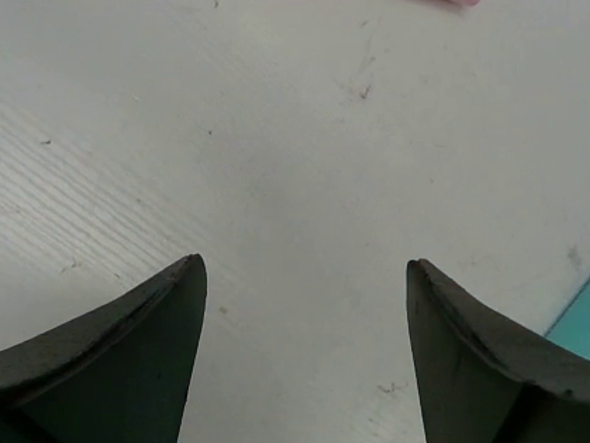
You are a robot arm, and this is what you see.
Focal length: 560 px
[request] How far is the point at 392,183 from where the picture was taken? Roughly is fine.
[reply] ~0.32 m
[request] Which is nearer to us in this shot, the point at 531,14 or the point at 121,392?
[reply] The point at 121,392
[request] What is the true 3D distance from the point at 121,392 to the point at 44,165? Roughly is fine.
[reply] ~0.19 m
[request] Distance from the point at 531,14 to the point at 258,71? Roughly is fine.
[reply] ~0.22 m
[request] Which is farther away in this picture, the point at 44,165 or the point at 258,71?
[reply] The point at 258,71
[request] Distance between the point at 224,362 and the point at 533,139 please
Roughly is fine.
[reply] ~0.25 m
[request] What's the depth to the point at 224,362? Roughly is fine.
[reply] ~0.28 m
